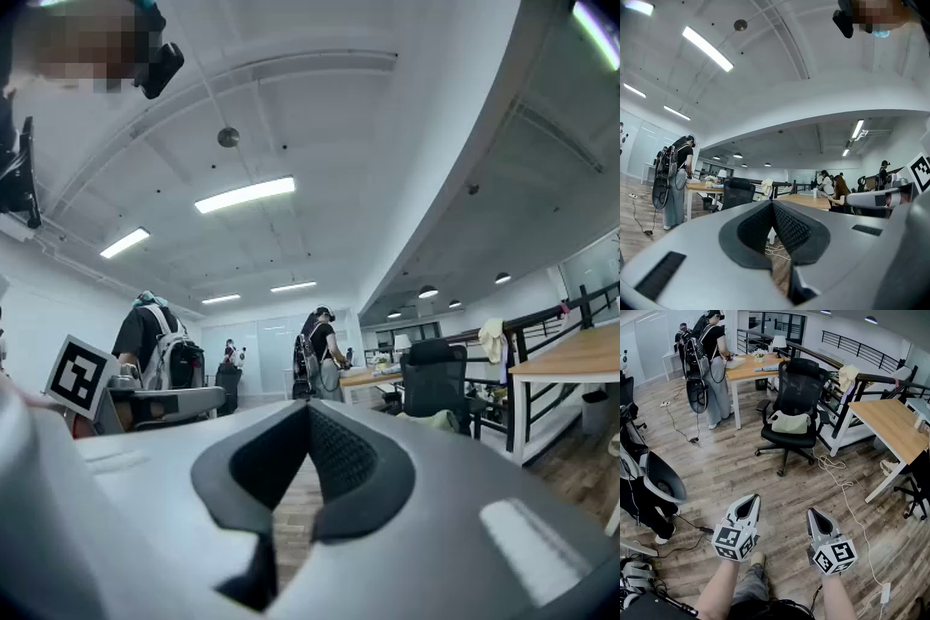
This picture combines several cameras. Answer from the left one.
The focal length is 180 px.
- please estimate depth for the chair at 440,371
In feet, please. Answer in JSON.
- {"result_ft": 3.7}
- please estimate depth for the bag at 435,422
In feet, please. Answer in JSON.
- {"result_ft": 2.4}
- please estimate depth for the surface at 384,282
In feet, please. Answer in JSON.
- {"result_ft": 10.5}
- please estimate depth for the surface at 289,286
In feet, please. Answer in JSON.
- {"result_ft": 15.6}
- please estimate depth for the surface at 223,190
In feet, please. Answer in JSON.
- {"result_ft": 8.4}
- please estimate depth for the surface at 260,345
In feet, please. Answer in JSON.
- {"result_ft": 18.2}
